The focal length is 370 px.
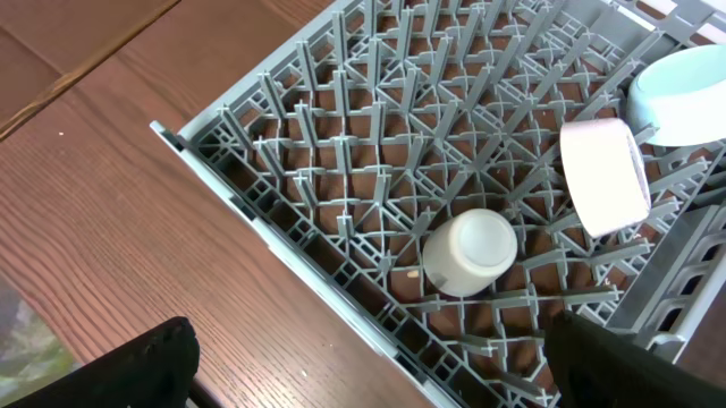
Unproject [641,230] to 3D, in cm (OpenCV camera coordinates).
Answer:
(30.6, 2.9, 40.5)

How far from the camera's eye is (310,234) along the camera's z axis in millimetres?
396

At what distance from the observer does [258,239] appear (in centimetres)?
40.7

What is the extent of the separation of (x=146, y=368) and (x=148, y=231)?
386mm

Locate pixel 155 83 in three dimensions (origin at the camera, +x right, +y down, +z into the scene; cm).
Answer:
(-26.9, -15.6, 46.9)

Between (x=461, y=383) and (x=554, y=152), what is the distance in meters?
0.266

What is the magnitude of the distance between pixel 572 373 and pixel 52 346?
1.586 ft

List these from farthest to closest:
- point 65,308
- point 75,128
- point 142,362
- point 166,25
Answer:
point 166,25, point 75,128, point 65,308, point 142,362

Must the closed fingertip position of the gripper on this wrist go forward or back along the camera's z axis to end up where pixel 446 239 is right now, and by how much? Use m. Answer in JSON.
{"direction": "forward", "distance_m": 0.213}

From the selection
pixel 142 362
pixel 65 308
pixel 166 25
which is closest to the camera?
pixel 142 362

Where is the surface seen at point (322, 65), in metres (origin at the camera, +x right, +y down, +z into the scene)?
(-0.054, -0.175, 0.461)

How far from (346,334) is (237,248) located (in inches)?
5.91

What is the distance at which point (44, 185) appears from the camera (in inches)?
16.77

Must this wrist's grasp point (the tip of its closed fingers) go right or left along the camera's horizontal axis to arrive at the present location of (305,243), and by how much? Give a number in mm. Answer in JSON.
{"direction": "left", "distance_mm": 63}

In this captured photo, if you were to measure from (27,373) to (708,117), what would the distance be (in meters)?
0.715

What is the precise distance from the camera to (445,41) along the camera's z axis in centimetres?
41.9

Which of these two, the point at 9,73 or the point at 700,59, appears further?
the point at 9,73

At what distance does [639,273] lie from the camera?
1.258 ft

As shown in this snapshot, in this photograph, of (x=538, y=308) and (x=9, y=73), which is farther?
(x=9, y=73)

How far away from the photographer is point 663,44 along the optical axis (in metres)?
0.444

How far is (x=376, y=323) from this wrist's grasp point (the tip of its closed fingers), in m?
0.276

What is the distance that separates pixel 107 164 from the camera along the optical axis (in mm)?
434

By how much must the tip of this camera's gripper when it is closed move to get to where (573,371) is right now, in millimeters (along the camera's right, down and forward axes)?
(47, 3, -15)

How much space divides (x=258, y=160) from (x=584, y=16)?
455mm

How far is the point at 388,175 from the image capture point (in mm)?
397

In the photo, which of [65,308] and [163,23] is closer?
[65,308]

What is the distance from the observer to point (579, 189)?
32.3cm
